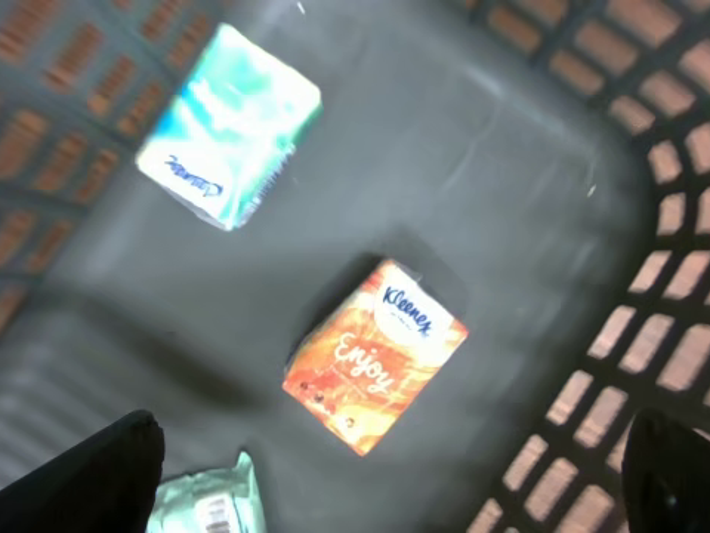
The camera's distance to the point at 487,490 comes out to 22.7 cm.
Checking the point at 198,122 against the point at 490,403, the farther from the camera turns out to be the point at 490,403.
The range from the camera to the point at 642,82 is 19.6 cm.
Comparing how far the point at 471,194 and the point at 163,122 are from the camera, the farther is the point at 471,194.
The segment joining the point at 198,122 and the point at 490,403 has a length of 19.2 cm.
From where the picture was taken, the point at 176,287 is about 23.8 cm away.
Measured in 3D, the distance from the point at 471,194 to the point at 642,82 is 8.8 cm.
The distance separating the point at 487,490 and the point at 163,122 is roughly 22.5 cm.
